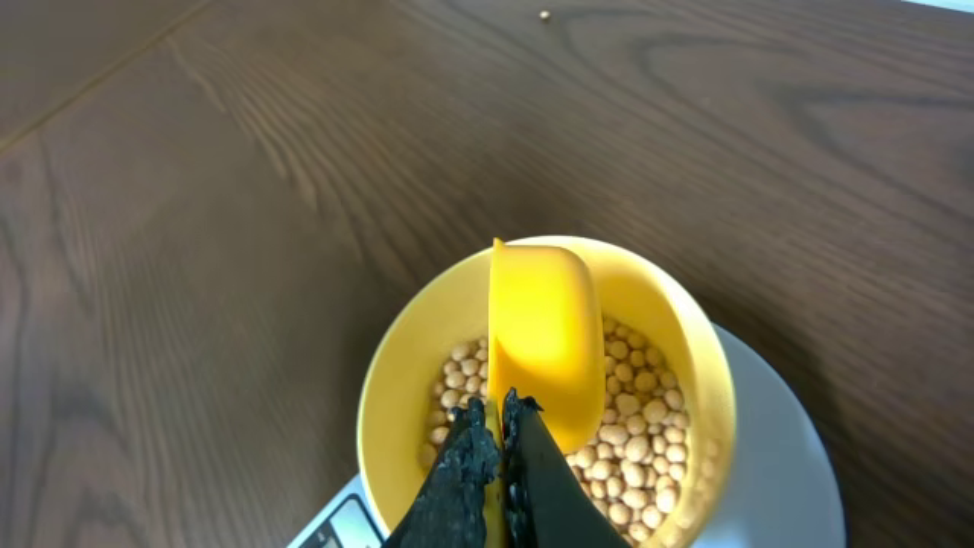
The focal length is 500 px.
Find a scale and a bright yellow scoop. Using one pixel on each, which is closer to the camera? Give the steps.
Scale: pixel (779, 510), depth ≈ 15.5 cm
Bright yellow scoop: pixel (545, 318), depth ≈ 12.4 cm
Compare the depths: 12.4 < 15.5
Closer: bright yellow scoop
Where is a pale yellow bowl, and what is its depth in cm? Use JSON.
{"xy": [644, 299], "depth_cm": 16.8}
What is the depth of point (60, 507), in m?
0.291
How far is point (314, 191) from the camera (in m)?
0.379
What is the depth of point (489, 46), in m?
0.412
